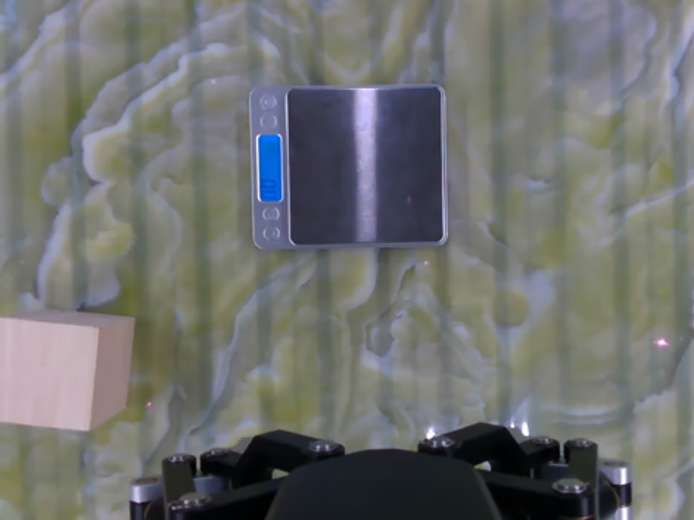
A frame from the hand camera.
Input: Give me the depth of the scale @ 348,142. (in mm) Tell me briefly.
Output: About 430 mm.
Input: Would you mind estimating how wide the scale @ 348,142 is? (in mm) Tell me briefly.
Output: 125 mm
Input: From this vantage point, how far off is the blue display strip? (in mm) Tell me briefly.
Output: The depth is 433 mm.
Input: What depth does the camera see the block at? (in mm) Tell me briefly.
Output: About 385 mm from the camera.
